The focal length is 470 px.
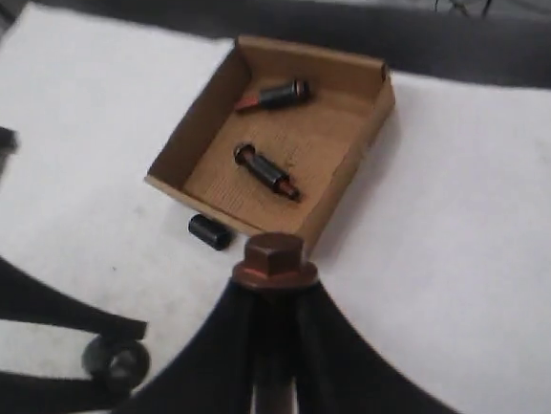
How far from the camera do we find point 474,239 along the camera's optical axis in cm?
29.9

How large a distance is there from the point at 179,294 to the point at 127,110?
0.237 meters

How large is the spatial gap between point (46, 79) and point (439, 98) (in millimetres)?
512

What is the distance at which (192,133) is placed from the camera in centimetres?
41.9

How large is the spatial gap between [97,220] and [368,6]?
32.8 cm

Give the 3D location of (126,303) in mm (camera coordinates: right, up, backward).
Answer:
(-125, -81, -400)

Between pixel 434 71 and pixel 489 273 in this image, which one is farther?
pixel 434 71

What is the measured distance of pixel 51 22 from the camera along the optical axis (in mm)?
679

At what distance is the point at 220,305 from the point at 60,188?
46.3 centimetres

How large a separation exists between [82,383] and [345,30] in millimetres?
357

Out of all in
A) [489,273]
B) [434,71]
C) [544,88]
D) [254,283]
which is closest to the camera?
[254,283]

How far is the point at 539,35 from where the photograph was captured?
1.113 ft

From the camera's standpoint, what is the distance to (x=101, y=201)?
1.538 feet

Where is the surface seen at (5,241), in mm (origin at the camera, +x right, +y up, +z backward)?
(-289, -36, -507)

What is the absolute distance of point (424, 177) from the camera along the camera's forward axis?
331 millimetres

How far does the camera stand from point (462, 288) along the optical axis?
290 mm

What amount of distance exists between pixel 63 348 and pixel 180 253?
0.426 feet

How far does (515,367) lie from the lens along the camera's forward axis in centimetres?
26.2

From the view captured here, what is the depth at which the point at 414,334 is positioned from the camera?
0.292m

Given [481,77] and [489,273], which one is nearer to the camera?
[489,273]

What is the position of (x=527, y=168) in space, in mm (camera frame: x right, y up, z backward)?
(162, 25, -302)

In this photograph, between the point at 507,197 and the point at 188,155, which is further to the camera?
the point at 188,155

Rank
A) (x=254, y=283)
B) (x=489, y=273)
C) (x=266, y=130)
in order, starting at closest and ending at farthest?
1. (x=254, y=283)
2. (x=489, y=273)
3. (x=266, y=130)
